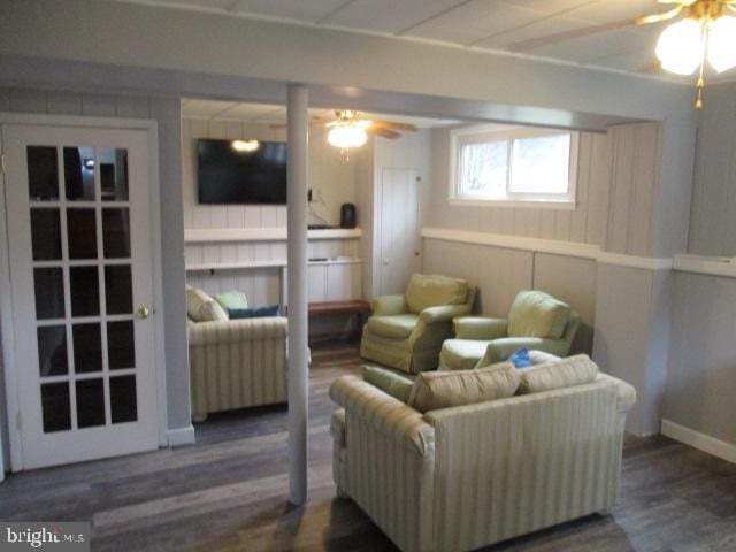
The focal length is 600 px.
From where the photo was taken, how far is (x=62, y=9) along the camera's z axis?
233cm

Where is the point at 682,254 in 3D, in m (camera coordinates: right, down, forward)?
(2.19, -0.15, 4.18)

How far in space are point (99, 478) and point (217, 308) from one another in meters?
1.54

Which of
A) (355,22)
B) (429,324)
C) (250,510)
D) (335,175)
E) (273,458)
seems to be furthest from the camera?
(335,175)

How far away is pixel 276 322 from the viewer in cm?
468

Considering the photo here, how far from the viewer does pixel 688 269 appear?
4.11 meters

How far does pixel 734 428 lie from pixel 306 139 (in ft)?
10.8

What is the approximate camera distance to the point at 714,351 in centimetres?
401

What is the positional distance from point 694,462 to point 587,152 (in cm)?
249

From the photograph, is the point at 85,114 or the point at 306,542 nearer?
the point at 306,542

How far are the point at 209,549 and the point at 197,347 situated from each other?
5.90 feet

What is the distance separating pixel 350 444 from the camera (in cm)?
315

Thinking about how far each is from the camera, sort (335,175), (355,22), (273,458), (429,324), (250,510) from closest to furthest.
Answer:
(355,22) < (250,510) < (273,458) < (429,324) < (335,175)

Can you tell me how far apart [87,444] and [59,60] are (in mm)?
2475

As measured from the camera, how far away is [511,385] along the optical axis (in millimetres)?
2855

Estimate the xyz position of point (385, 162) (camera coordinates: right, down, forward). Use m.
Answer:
(0.20, -1.27, 6.72)

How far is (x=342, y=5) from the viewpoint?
2.49m

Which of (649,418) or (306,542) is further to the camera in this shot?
(649,418)

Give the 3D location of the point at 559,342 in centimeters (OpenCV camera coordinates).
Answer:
(148, 51, 464)

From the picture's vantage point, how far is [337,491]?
3414 mm

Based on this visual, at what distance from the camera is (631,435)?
4312 mm

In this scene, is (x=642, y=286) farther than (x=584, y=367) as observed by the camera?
Yes

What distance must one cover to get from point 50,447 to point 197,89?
7.93 feet
